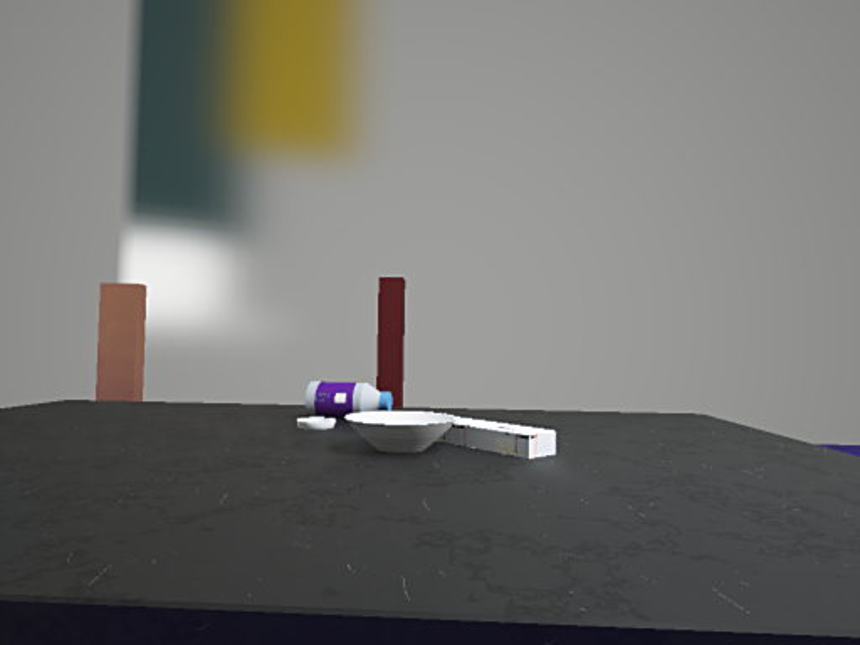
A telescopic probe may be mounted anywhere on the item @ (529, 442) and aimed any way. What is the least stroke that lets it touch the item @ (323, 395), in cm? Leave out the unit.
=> 15.9
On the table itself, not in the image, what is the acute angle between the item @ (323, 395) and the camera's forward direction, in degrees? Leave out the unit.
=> 80
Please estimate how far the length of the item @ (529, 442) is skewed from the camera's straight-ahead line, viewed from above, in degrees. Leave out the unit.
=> 41
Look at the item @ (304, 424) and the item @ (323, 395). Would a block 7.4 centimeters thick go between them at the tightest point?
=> nope
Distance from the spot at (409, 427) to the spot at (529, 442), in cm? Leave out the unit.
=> 12.7
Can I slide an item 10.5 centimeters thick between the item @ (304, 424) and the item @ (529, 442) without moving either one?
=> yep
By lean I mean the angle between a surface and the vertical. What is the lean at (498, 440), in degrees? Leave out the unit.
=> 0
